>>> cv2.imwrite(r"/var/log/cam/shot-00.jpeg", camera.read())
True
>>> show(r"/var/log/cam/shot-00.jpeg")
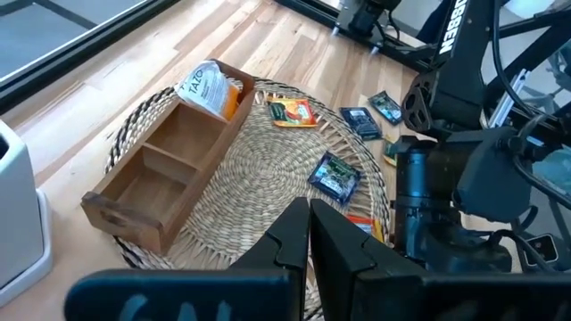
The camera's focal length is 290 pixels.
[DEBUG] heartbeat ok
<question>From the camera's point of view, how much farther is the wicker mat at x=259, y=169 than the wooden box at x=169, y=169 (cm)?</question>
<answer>6.8 centimeters</answer>
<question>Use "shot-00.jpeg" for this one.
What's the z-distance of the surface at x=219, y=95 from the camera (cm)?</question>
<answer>37.0 centimeters</answer>
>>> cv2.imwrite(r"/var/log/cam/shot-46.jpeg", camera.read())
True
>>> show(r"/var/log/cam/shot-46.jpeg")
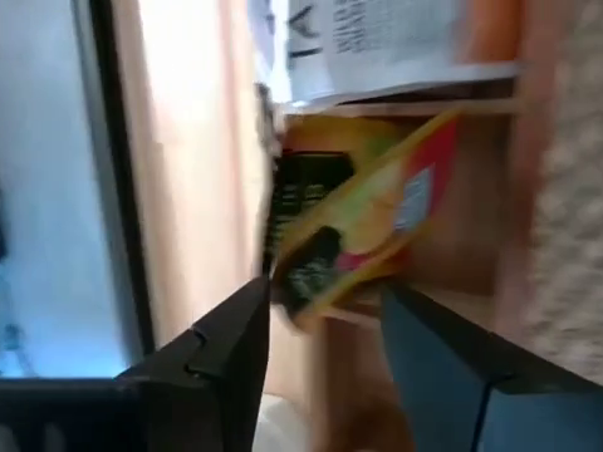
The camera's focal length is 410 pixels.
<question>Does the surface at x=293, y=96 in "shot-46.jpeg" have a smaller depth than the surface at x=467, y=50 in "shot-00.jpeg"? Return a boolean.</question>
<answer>True</answer>
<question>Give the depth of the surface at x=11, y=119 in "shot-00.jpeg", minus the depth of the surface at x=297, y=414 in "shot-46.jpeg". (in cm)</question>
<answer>9.2 centimeters</answer>
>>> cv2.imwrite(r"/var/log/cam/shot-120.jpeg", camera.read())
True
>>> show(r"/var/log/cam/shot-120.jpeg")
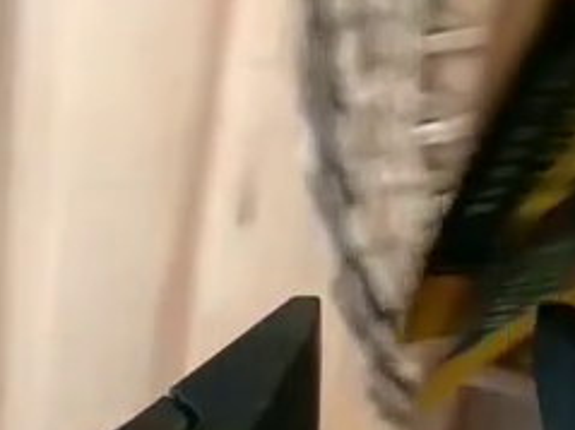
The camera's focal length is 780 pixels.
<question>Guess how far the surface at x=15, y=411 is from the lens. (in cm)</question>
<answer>24.0 centimeters</answer>
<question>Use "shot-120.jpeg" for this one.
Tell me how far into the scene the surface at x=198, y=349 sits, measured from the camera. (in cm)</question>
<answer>21.2 centimeters</answer>
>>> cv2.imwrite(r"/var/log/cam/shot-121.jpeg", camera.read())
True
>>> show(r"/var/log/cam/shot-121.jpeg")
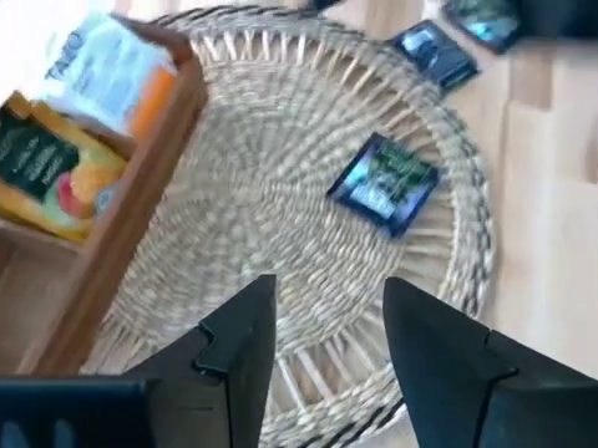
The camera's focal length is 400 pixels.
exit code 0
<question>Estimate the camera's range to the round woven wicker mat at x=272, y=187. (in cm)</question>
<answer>30.2 centimeters</answer>
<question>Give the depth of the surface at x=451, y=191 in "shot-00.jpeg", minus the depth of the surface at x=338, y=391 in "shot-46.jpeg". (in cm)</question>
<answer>8.1 centimeters</answer>
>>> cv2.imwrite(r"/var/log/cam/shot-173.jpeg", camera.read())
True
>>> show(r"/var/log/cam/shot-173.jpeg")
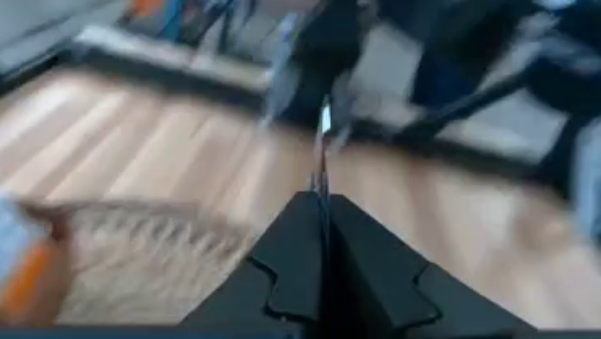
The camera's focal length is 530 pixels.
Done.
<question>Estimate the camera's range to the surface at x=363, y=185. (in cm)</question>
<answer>66.4 centimeters</answer>
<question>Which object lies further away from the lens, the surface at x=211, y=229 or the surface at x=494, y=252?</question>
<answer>The surface at x=494, y=252</answer>
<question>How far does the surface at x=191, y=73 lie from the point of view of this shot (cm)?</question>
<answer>82.1 centimeters</answer>
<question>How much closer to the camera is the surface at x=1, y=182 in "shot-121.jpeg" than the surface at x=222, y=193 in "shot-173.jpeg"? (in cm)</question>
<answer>34.9 centimeters</answer>
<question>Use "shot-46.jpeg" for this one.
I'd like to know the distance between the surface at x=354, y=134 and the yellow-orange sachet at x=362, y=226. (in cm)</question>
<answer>2.8 centimeters</answer>
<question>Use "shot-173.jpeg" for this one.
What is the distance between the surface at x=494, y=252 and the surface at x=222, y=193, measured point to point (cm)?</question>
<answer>31.1 centimeters</answer>
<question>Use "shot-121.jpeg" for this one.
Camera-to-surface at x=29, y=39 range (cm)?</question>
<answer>34.9 centimeters</answer>
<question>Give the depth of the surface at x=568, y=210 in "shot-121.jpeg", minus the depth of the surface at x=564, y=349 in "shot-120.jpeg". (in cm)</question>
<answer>22.6 centimeters</answer>
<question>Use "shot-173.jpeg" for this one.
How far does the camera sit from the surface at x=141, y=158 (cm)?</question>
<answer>59.3 centimeters</answer>
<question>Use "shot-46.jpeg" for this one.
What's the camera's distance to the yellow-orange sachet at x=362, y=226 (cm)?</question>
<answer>12.4 centimeters</answer>
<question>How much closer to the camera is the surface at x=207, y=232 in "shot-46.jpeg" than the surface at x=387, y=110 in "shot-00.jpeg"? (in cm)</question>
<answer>31.4 centimeters</answer>
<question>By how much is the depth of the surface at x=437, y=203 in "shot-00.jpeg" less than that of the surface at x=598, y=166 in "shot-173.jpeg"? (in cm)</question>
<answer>39.8 centimeters</answer>
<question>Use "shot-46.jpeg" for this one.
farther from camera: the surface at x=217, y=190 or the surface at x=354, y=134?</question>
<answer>The surface at x=217, y=190</answer>
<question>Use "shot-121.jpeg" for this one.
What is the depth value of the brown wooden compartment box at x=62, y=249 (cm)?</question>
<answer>23.5 centimeters</answer>
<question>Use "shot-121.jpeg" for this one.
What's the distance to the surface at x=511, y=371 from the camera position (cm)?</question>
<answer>6.0 centimeters</answer>
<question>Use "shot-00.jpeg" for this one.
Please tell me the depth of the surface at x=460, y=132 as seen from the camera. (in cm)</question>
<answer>27.3 centimeters</answer>
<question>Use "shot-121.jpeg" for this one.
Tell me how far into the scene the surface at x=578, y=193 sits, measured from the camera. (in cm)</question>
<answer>32.4 centimeters</answer>
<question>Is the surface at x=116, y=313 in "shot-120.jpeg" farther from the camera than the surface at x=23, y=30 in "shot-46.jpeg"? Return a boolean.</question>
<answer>False</answer>
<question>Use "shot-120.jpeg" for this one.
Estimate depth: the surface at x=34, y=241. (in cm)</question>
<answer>22.7 centimeters</answer>
